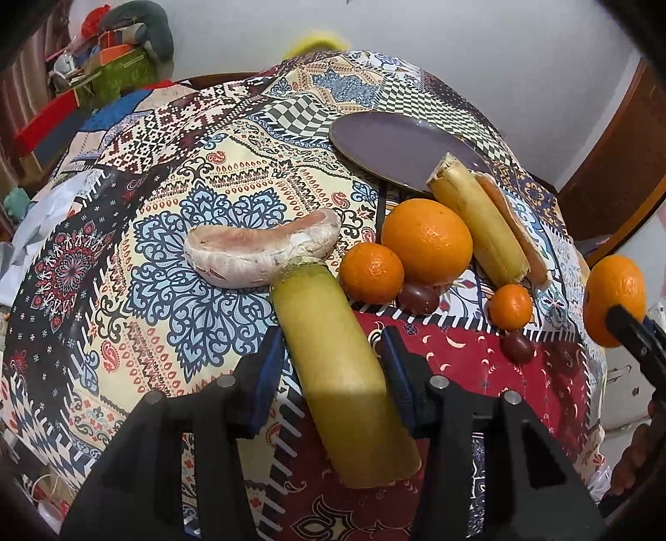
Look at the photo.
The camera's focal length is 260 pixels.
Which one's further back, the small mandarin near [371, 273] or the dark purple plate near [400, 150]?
the dark purple plate
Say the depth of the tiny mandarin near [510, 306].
14.0 centimeters
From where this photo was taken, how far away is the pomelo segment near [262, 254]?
12.8 centimeters
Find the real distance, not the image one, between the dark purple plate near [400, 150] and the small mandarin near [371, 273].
19.2 centimeters
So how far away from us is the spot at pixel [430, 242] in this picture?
13.7 centimeters
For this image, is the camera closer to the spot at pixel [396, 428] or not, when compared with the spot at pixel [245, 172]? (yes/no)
yes
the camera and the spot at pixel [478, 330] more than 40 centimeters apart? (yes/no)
no
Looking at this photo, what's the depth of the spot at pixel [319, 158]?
21.7 centimeters
